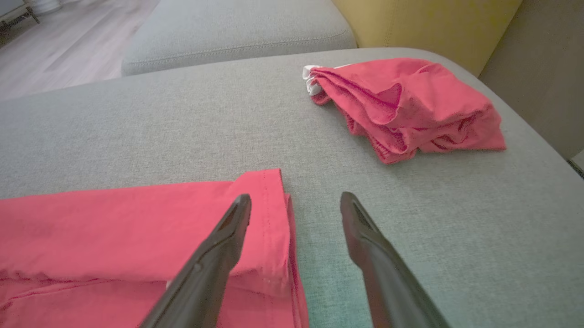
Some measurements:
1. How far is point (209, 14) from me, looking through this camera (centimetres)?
51.8 centimetres, roughly.
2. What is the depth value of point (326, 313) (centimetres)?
Roughly 14.1 centimetres from the viewpoint.
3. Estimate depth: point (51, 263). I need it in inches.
I'd estimate 5.6 inches.
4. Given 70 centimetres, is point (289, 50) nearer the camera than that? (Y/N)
Y
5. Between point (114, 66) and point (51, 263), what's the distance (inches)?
It's about 60.2 inches.
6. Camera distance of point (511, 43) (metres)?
I'd estimate 0.474 metres.
